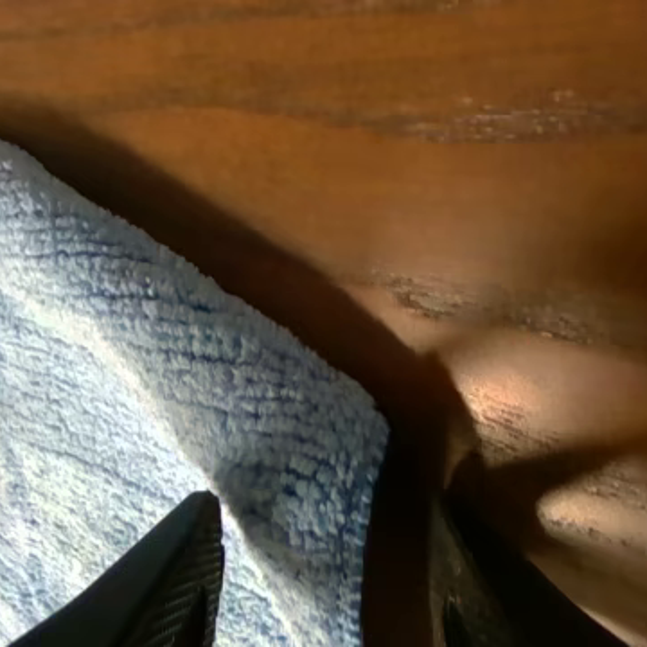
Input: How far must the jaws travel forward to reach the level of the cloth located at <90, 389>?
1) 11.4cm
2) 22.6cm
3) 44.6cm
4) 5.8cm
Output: 4)
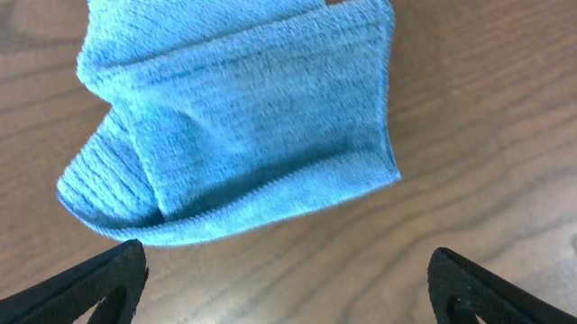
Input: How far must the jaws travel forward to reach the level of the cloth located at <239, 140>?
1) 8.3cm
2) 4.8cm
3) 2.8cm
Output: 1)
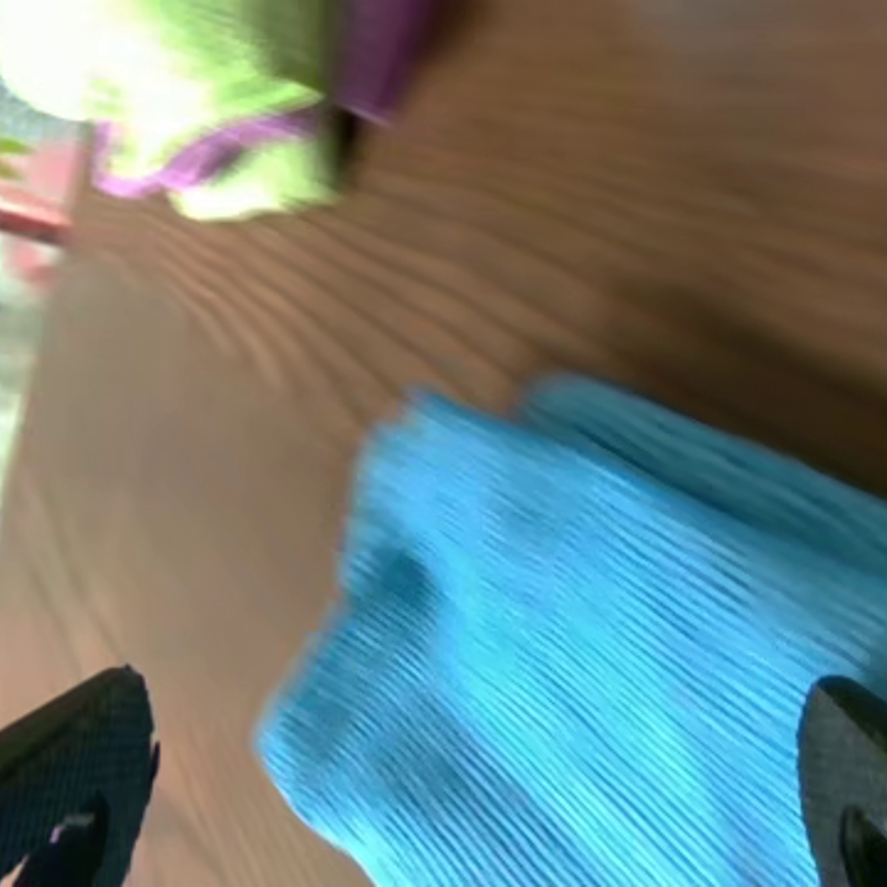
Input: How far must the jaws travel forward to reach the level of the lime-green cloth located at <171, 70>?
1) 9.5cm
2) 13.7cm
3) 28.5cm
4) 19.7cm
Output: 4)
